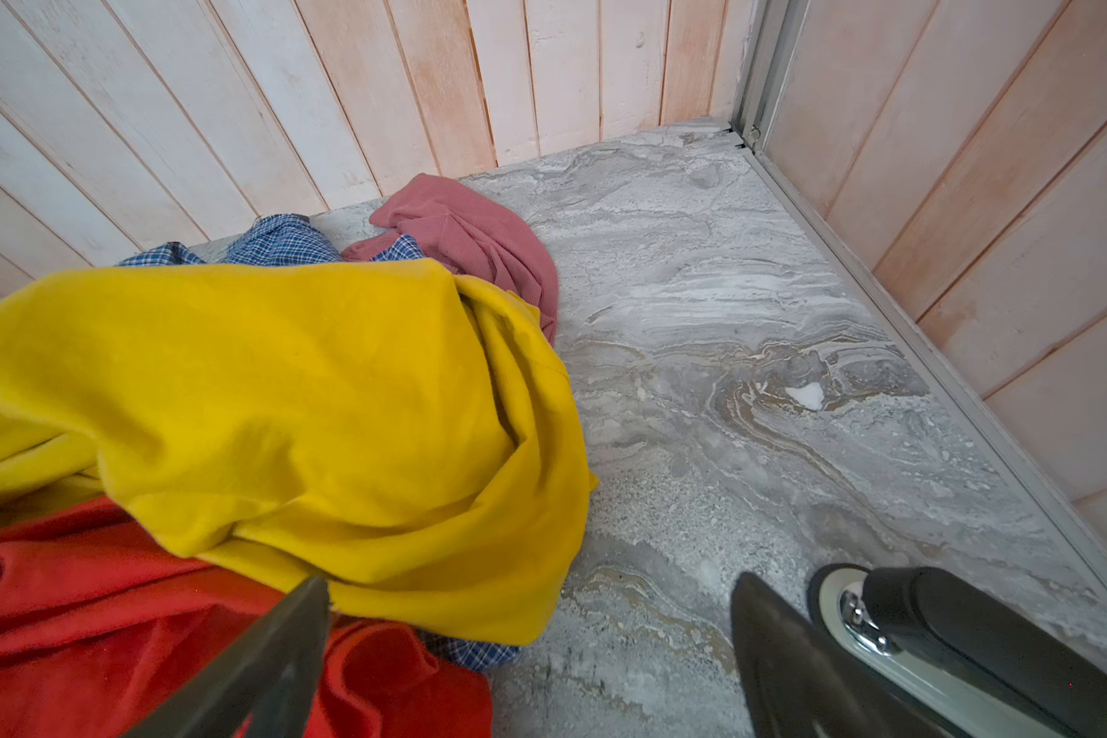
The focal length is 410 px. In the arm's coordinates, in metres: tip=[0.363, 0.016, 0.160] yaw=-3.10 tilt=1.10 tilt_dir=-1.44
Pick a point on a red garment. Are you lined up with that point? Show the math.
Red garment: pixel (468, 232)
Going straight down, the gripper lands at: (573, 642)
Gap right in the picture ~ -0.062 m
Gap up in the picture ~ 0.264 m
Picture right, in the arm's axes = (cos(yaw), sin(yaw)) = (cos(-3.10), sin(-3.10)) = (-0.999, -0.042)
Picture up, in the arm's axes = (-sin(yaw), cos(yaw)) = (0.042, -0.999)
Move = gap right * picture right + gap up * picture up = -0.062 * (-0.999, -0.042) + 0.264 * (0.042, -0.999) = (0.073, -0.261) m
Target = tip + move = (0.363, 0.016) + (0.073, -0.261) = (0.436, -0.245) m
Distance to move = sqrt(0.073**2 + (-0.261)**2) = 0.271 m
Lined up (within 0.02 m)? 0.271 >= 0.02, so no
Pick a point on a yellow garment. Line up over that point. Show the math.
Yellow garment: pixel (329, 419)
Going straight down, the gripper lands at: (573, 642)
Gap right in the picture ~ -0.070 m
Gap up in the picture ~ 0.056 m
Picture right, in the arm's axes = (cos(yaw), sin(yaw)) = (cos(-3.10), sin(-3.10)) = (-0.999, -0.042)
Picture up, in the arm's axes = (-sin(yaw), cos(yaw)) = (0.042, -0.999)
Move = gap right * picture right + gap up * picture up = -0.070 * (-0.999, -0.042) + 0.056 * (0.042, -0.999) = (0.072, -0.053) m
Target = tip + move = (0.363, 0.016) + (0.072, -0.053) = (0.435, -0.037) m
Distance to move = sqrt(0.072**2 + (-0.053)**2) = 0.089 m
Lined up before the move (within 0.02 m)? 0.089 >= 0.02, so no
